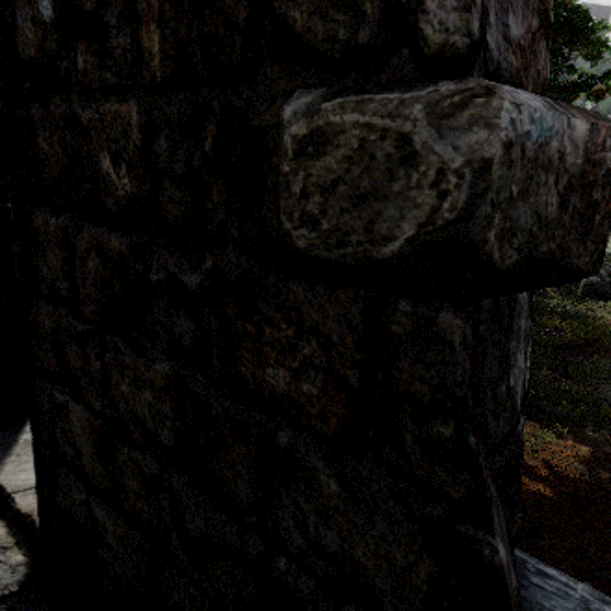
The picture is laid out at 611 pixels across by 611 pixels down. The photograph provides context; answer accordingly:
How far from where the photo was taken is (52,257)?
289 cm

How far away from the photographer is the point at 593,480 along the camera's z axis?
892 cm

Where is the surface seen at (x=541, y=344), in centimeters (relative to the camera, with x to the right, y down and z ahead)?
(553, 106, 1487)

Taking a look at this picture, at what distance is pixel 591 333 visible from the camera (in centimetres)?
1543

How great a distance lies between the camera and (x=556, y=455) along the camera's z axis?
9.50m

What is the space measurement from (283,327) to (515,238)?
0.67m

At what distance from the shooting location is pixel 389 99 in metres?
1.41

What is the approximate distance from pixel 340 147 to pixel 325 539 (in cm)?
111

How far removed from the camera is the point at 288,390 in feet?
5.89

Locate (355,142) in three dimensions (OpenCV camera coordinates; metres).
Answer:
(0.11, -0.37, 1.49)

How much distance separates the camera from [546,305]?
61.8 ft

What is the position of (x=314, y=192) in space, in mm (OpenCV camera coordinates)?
(14, -280, 1602)

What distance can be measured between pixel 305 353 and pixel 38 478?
8.42 ft

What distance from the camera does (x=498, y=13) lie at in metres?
1.50

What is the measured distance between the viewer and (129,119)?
224 centimetres
